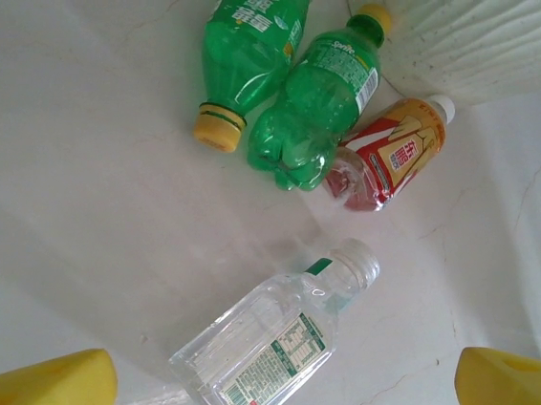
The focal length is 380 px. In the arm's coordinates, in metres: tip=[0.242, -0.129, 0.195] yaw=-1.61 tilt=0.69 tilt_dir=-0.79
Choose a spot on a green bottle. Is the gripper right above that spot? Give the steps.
Green bottle: at (253, 35)
Spot straight below the gripper: (153, 290)
Error right in the image ≈ 0.049 m
Error up in the image ≈ 0.158 m
Image right, in the arm's axes = (cos(yaw), sin(yaw)) = (cos(-1.61), sin(-1.61)) = (-0.039, -0.999)
Image up, in the arm's axes = (-sin(yaw), cos(yaw)) = (0.999, -0.039)
Move = error right · image right + error up · image up = 0.049 · (-0.039, -0.999) + 0.158 · (0.999, -0.039) = (0.156, -0.055) m
New position = tip + move = (0.242, -0.129) + (0.156, -0.055) = (0.398, -0.184) m
Distance to move = √(0.156² + (-0.055)²) = 0.165 m
Lined up (within 0.02 m)? 0.165 ≥ 0.02, so no
